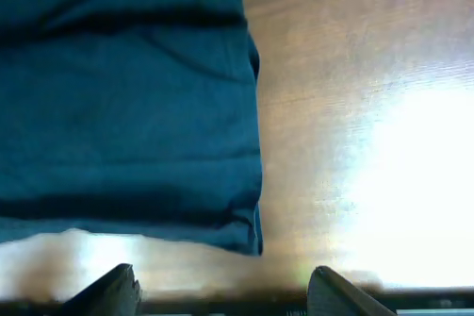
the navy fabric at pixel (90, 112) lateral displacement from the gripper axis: 0.130 m left
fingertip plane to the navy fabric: 0.222 m
